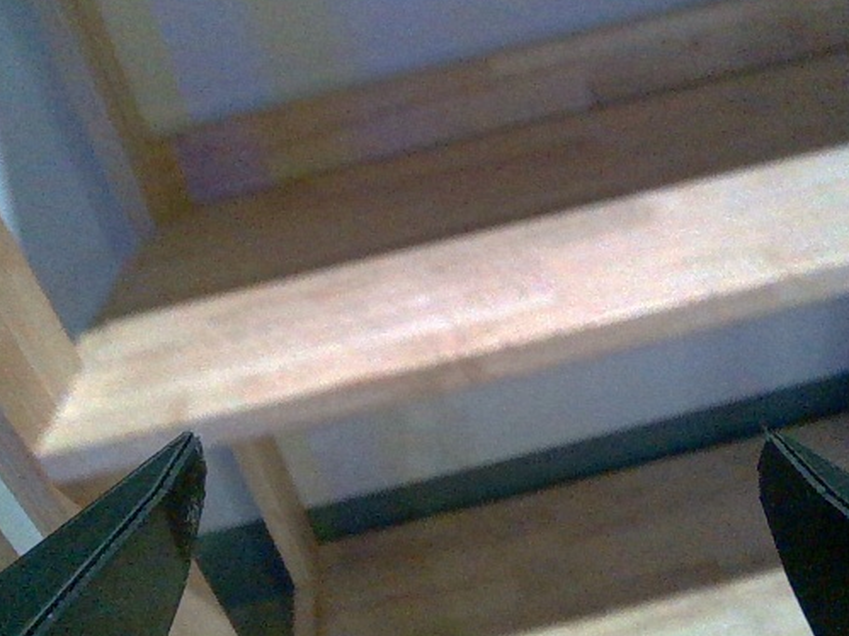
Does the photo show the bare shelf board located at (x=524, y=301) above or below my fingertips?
Above

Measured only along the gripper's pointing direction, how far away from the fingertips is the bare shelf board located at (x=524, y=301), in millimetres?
About 188 millimetres

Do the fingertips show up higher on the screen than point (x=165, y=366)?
No

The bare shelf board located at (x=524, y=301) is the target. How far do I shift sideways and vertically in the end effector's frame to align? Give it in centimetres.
Right by 3.7 centimetres, then down by 7.9 centimetres

